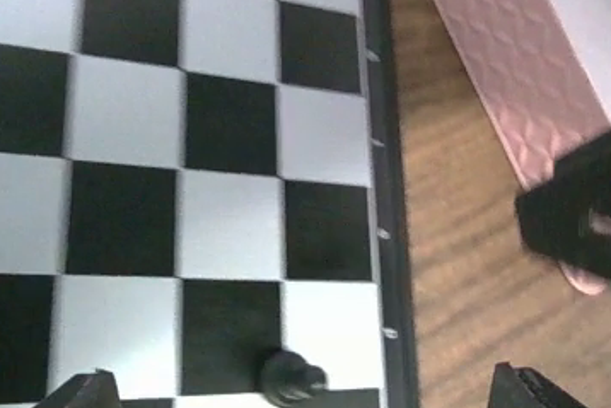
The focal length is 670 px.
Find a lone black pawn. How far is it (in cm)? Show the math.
Pixel: (287, 378)
Edge pixels: (269, 358), (309, 398)
Size in pixels = √((309 − 269)² + (398 − 358)²) = 57 px
Physical size ≈ 1.6 cm
Distance = focal length × physical size / size in pixels = 670 × 1.6 / 57 = 18.8 cm
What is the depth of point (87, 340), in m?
0.173
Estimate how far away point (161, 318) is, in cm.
18.2
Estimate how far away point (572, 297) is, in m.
0.267
